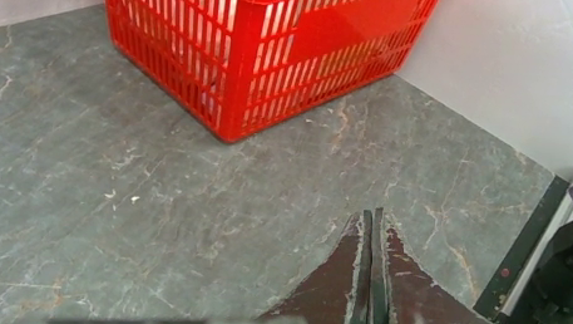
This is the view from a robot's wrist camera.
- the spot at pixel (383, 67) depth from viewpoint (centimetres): 85.0
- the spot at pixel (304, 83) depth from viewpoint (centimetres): 71.5
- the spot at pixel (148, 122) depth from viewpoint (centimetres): 70.4
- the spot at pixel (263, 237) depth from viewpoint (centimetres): 60.2
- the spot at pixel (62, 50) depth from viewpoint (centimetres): 77.7
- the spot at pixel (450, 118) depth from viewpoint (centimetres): 85.1
